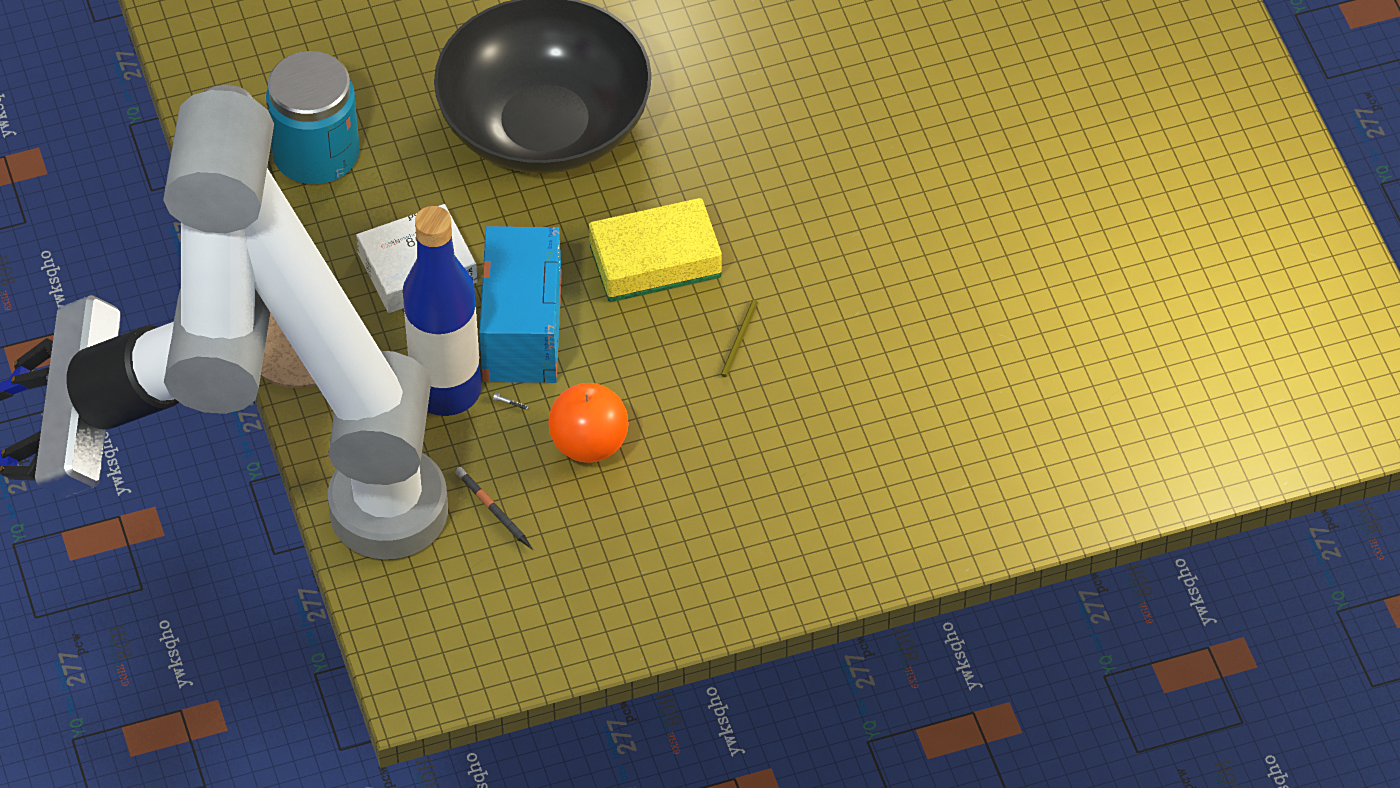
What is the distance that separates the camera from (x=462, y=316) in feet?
15.29

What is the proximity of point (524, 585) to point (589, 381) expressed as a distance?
0.22m

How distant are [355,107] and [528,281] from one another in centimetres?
25.3

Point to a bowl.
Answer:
[542, 84]

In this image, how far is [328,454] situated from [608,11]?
59.2 centimetres

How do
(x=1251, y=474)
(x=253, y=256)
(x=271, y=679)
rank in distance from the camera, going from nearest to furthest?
1. (x=253, y=256)
2. (x=1251, y=474)
3. (x=271, y=679)

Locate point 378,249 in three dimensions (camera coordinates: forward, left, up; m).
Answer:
(4.831, 0.279, 0.125)

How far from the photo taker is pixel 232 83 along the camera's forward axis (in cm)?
498.2

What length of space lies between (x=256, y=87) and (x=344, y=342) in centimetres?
56.5

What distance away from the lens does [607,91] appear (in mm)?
4957

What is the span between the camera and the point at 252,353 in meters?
4.43

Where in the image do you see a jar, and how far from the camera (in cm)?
(312, 117), 483.5 cm

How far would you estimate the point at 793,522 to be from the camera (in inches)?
184.55

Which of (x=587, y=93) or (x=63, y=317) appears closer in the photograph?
(x=63, y=317)

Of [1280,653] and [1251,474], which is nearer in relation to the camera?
[1251,474]

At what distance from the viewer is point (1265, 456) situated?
15.496 feet

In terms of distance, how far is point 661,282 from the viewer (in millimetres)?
4825

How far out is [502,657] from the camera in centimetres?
460.9

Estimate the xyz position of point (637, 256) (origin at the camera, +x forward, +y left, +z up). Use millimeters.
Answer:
(4816, 54, 119)
